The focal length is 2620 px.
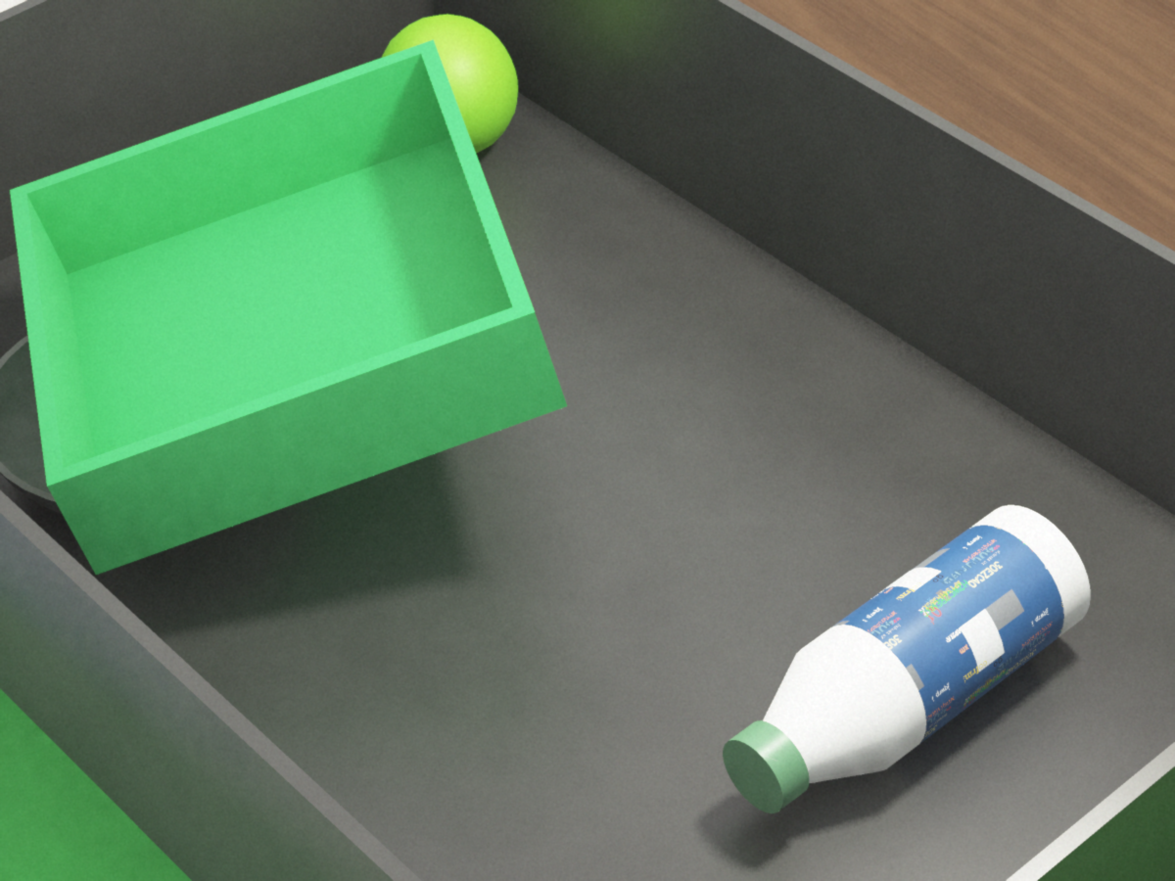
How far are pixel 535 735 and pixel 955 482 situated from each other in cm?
21.4

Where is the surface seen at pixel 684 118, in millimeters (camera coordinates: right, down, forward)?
(44, -144, 1171)

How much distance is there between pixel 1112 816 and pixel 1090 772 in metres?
0.17

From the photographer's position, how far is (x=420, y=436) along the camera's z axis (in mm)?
969

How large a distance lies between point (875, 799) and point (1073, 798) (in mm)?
71

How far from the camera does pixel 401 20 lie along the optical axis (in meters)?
1.28

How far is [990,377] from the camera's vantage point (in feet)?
3.59

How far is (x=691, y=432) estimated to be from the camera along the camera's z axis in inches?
42.77

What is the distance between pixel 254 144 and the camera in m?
1.09

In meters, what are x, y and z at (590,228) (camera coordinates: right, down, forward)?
(0.002, -0.096, 1.187)

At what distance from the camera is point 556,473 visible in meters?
1.07

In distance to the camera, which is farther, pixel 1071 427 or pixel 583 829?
pixel 1071 427

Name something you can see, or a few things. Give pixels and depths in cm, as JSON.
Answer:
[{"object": "tray", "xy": [268, 304], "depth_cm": 106.0}]

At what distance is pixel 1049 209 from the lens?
3.331ft

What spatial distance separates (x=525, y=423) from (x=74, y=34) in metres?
0.26

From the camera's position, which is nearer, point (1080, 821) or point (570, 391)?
point (1080, 821)

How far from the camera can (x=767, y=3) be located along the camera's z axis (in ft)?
8.68

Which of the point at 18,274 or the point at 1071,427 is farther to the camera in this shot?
the point at 18,274
